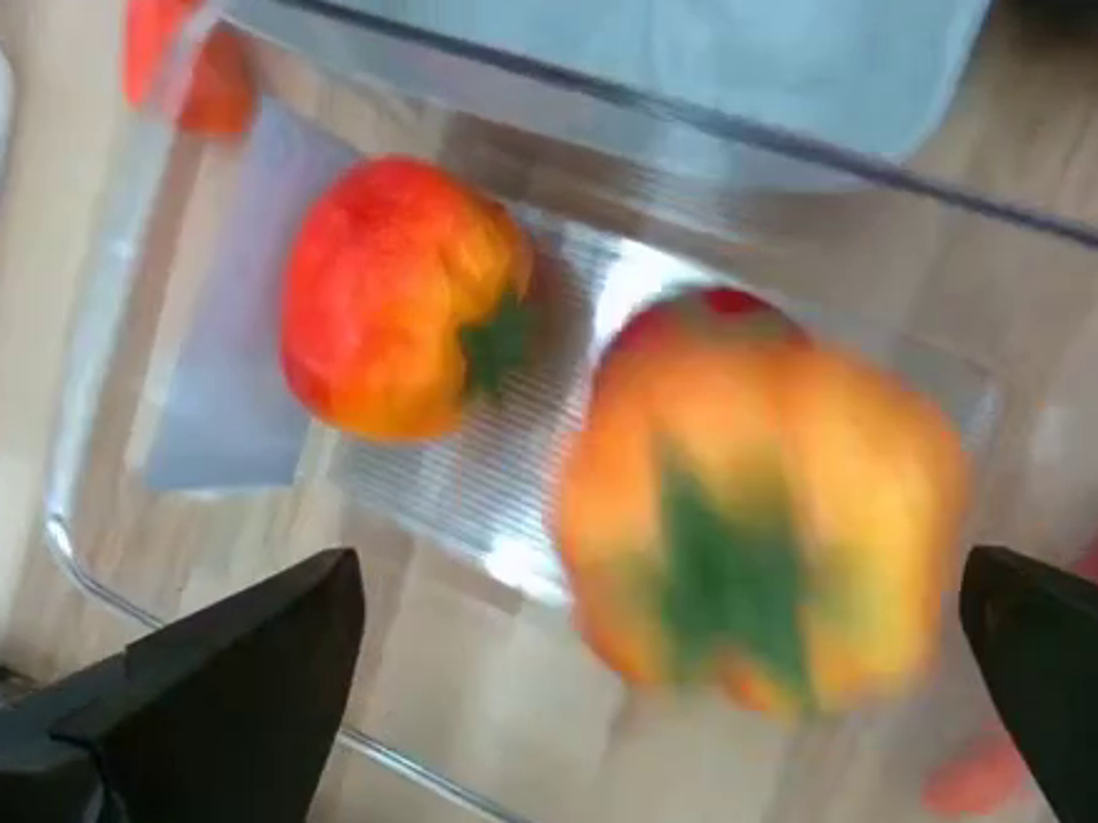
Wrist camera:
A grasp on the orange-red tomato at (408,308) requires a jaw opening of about 6.6 centimeters.
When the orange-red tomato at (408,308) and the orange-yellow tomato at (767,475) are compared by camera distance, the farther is the orange-red tomato.
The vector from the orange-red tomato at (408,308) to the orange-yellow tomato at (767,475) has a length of 11.2 centimeters.
